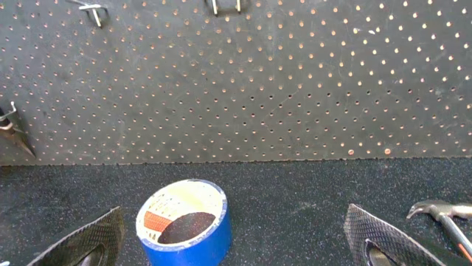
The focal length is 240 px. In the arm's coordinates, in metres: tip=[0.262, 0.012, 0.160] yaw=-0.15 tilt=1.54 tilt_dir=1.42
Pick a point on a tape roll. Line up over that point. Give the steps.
Tape roll: at (182, 219)
Spot straight below the gripper: below the image
Error right in the image ~ -0.077 m
Error up in the image ~ 0.129 m
Image right, in the arm's axes = (cos(yaw), sin(yaw)) = (cos(-0.15), sin(-0.15)) = (0.989, -0.149)
Image up, in the arm's axes = (-sin(yaw), cos(yaw)) = (0.149, 0.989)
Move = error right * image right + error up * image up = -0.077 * (0.989, -0.149) + 0.129 * (0.149, 0.989) = (-0.057, 0.139) m
Target = tip + move = (0.262, 0.012) + (-0.057, 0.139) = (0.205, 0.151) m
Distance to move = sqrt((-0.057)**2 + 0.139**2) = 0.150 m
Lined up before the move (within 0.02 m)? 0.150 >= 0.02, so no
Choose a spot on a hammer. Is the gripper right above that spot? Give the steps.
Hammer: at (441, 210)
Spot straight below the gripper: below the image
Error right in the image ~ 0.205 m
Error up in the image ~ 0.112 m
Image right, in the arm's axes = (cos(yaw), sin(yaw)) = (cos(-0.15), sin(-0.15)) = (0.989, -0.149)
Image up, in the arm's axes = (-sin(yaw), cos(yaw)) = (0.149, 0.989)
Move = error right * image right + error up * image up = 0.205 * (0.989, -0.149) + 0.112 * (0.149, 0.989) = (0.219, 0.080) m
Target = tip + move = (0.262, 0.012) + (0.219, 0.080) = (0.481, 0.092) m
Distance to move = sqrt(0.219**2 + 0.080**2) = 0.233 m
Lined up (within 0.02 m)? 0.233 >= 0.02, so no
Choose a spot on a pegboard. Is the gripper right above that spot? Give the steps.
Pegboard: at (300, 80)
Spot straight below the gripper: below the image
Error right in the image ~ 0.079 m
Error up in the image ~ 0.238 m
Image right, in the arm's axes = (cos(yaw), sin(yaw)) = (cos(-0.15), sin(-0.15)) = (0.989, -0.149)
Image up, in the arm's axes = (-sin(yaw), cos(yaw)) = (0.149, 0.989)
Move = error right * image right + error up * image up = 0.079 * (0.989, -0.149) + 0.238 * (0.149, 0.989) = (0.114, 0.224) m
Target = tip + move = (0.262, 0.012) + (0.114, 0.224) = (0.376, 0.236) m
Distance to move = sqrt(0.114**2 + 0.224**2) = 0.251 m
Lined up (within 0.02 m)? 0.251 >= 0.02, so no
